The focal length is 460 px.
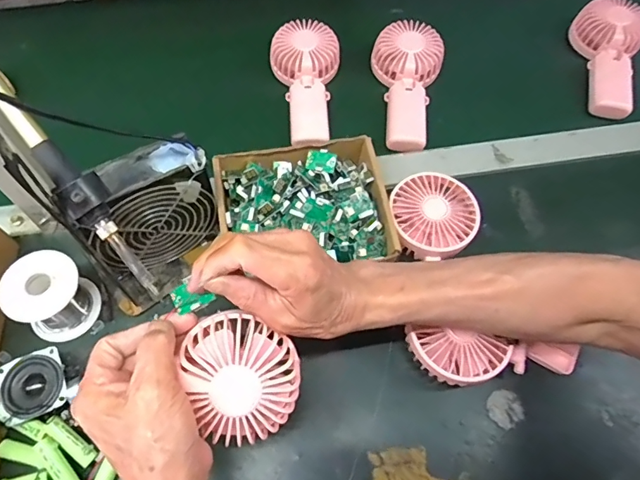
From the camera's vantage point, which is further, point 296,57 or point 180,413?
point 296,57

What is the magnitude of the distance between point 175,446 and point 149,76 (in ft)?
1.431

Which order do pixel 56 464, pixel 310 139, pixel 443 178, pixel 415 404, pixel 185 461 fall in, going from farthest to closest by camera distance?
pixel 310 139 > pixel 443 178 > pixel 415 404 > pixel 56 464 > pixel 185 461

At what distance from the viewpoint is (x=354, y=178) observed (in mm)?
473

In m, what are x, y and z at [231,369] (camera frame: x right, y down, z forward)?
(-0.058, 0.085, 0.301)

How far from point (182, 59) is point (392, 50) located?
25.6 centimetres

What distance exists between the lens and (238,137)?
0.564 meters

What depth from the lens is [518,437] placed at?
0.411 m

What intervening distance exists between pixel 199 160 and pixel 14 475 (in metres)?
0.297

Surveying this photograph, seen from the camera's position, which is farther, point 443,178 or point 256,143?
point 256,143

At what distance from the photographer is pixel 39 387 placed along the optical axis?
388 mm

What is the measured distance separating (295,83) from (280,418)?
0.396 meters

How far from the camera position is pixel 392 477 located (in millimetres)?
390

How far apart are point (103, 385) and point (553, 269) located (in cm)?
32.6

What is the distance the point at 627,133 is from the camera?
572 millimetres

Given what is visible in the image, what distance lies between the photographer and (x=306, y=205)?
1.469 ft

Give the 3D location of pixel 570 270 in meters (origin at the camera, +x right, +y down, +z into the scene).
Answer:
(0.185, 0.022, 0.353)

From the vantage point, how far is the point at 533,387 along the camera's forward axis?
425 mm

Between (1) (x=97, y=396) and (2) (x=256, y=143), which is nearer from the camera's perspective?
(1) (x=97, y=396)

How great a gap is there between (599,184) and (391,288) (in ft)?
1.043

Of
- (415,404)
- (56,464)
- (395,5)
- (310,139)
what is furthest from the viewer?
(395,5)

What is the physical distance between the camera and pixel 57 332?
426 millimetres

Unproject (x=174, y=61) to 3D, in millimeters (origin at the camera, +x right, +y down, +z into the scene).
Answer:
(-174, -214, 535)
